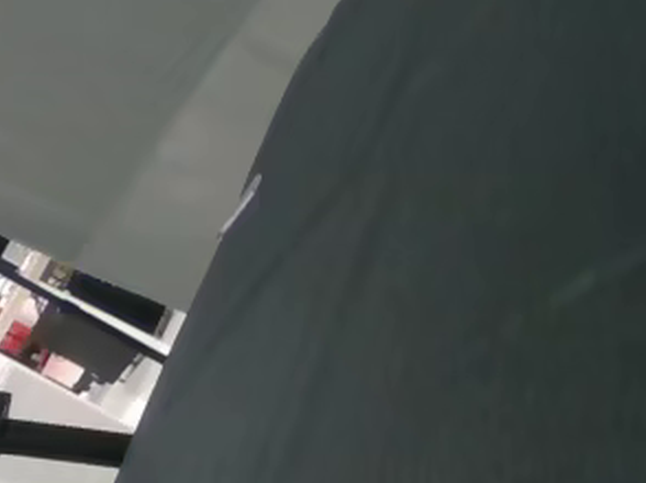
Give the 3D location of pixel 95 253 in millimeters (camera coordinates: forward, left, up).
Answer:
(2125, 361, -19)

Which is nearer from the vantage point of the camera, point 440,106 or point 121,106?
point 440,106

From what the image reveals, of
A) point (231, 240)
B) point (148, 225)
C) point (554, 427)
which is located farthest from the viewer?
point (148, 225)

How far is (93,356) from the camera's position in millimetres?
5064

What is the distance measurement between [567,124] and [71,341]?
484.7 cm

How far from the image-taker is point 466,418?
0.276 meters

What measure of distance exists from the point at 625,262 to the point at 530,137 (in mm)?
98

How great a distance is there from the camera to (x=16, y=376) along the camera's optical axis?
8.433 ft

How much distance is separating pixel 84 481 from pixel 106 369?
270.9cm

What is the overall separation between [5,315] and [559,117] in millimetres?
4976

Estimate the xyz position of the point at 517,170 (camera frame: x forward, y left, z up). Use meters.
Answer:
(0.336, -0.048, 0.018)

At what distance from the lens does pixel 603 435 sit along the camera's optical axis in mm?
219

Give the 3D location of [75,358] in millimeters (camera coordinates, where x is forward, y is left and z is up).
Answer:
(5057, 936, -447)

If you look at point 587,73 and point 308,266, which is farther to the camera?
point 308,266

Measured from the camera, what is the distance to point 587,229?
0.273 metres

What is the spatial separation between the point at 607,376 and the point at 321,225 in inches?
11.69

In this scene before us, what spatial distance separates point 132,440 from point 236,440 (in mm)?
213

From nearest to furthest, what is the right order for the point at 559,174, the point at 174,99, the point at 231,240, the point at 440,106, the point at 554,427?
1. the point at 554,427
2. the point at 559,174
3. the point at 440,106
4. the point at 231,240
5. the point at 174,99

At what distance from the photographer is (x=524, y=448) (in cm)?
24.3

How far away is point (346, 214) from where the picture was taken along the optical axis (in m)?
0.489

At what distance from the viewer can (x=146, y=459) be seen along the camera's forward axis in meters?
0.591

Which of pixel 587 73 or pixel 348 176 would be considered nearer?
pixel 587 73

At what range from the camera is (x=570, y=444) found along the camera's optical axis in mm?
228
